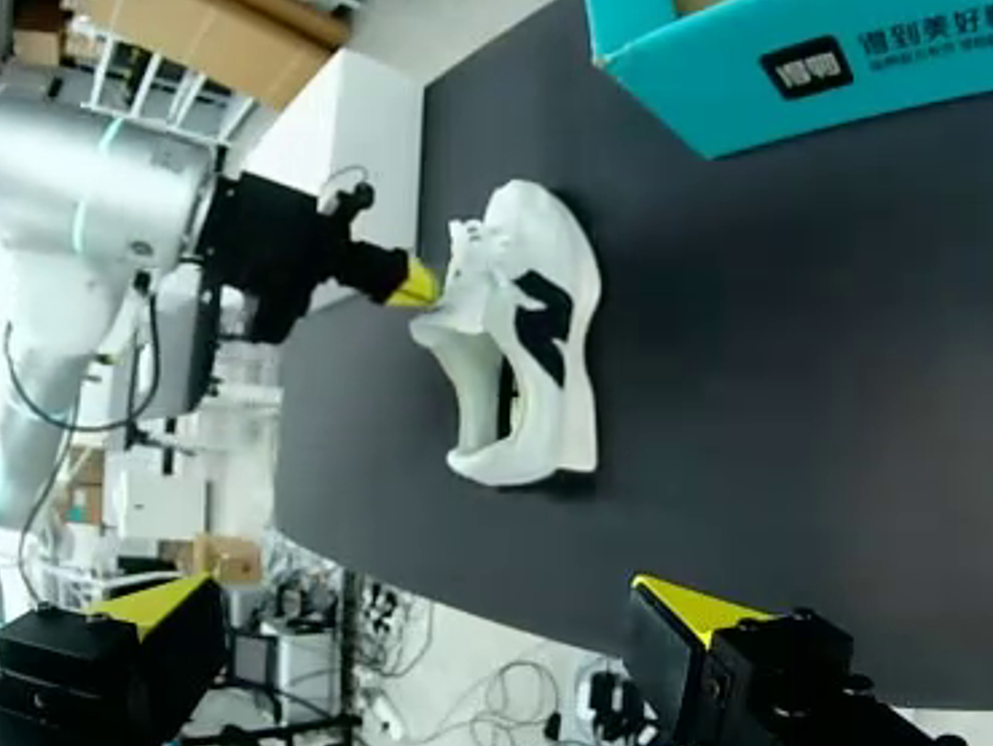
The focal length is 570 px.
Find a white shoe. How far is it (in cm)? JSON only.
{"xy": [521, 288], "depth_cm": 47.3}
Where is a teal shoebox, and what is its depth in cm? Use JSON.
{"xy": [819, 1], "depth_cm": 20.6}
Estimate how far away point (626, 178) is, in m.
0.47
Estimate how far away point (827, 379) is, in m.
0.32
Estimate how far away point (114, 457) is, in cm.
383.6
